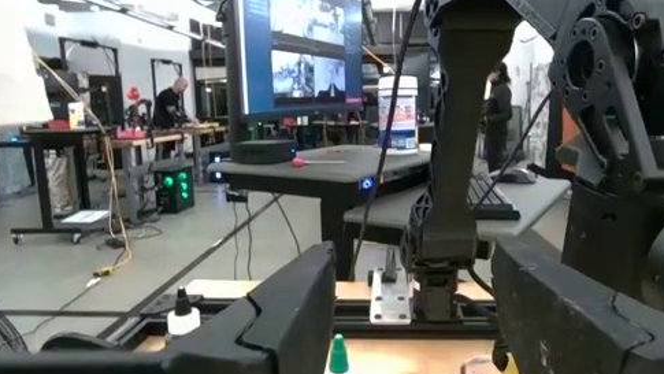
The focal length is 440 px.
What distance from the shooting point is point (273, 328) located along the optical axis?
2.59 inches

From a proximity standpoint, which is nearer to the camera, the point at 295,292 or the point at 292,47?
the point at 295,292

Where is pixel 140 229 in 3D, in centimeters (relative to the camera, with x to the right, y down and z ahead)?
(-183.9, 40.8, 445.1)

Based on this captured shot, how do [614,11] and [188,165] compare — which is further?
[188,165]

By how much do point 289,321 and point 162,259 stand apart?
376.4 cm

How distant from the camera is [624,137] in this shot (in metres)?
0.148

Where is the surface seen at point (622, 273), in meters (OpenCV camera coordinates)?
(0.114, 0.034, 0.165)

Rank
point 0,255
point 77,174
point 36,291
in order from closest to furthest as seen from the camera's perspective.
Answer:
point 36,291, point 0,255, point 77,174

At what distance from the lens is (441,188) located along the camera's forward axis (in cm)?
46.8

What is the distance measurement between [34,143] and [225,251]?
6.821ft

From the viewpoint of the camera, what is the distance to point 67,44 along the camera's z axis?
208.44 inches

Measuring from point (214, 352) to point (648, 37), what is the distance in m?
0.178

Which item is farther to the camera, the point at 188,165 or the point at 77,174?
the point at 188,165

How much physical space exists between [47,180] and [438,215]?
466.8cm

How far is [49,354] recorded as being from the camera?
3.9 cm

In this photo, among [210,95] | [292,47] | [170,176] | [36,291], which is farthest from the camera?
[210,95]

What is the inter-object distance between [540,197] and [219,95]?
5.617 meters

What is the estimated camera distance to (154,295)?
2.888 metres

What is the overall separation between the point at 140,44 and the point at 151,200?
2.075 meters

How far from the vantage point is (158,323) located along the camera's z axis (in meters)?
0.579

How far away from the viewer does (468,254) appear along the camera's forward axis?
0.498 m

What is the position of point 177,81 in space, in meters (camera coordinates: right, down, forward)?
(-1.990, -1.372, 5.882)

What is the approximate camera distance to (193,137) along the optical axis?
574.9 centimetres
